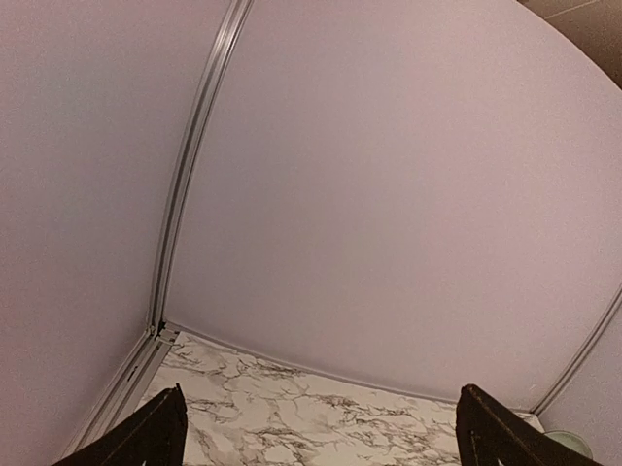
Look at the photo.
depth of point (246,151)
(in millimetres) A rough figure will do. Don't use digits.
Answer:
five hundred eighty-four millimetres
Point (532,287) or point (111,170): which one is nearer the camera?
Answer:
point (111,170)
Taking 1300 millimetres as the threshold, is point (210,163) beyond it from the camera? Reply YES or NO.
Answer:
NO
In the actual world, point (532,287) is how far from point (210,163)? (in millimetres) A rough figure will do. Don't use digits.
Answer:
seven hundred eighty-two millimetres
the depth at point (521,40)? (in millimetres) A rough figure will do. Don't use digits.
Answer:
four hundred eighty-eight millimetres
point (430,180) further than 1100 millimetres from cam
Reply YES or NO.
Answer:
NO
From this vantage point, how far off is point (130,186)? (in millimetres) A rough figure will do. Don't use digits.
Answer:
four hundred seventeen millimetres
